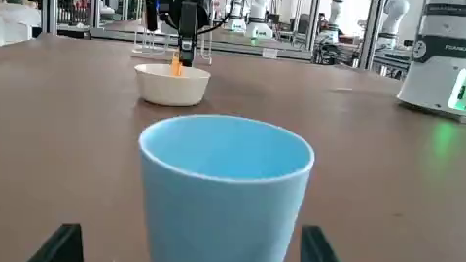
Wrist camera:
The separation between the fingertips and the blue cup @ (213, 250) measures 1.2 centimeters.
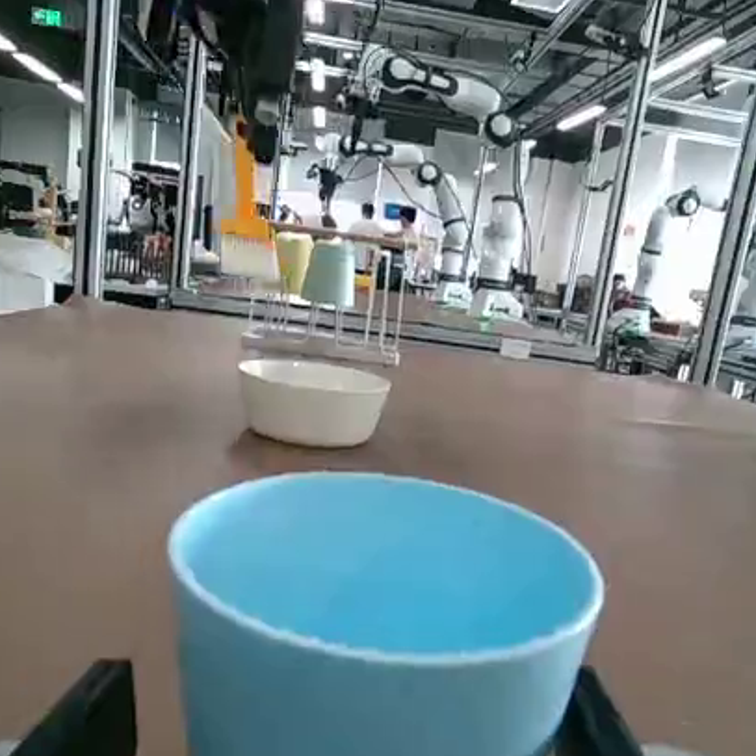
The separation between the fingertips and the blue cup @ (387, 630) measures 1.3 centimeters.
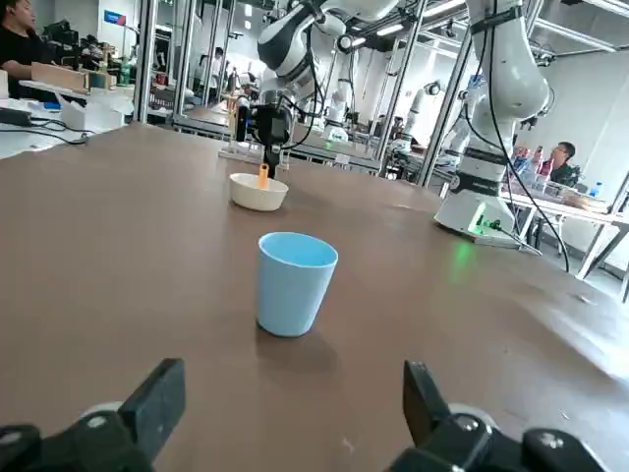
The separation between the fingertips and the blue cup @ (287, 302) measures 19.7 centimeters.
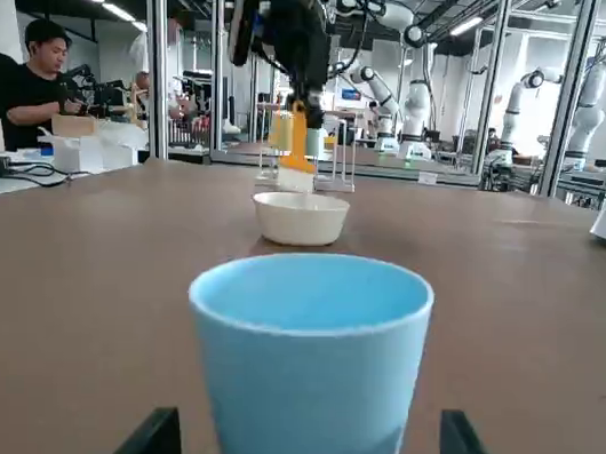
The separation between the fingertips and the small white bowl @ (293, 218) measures 36.4 centimeters.
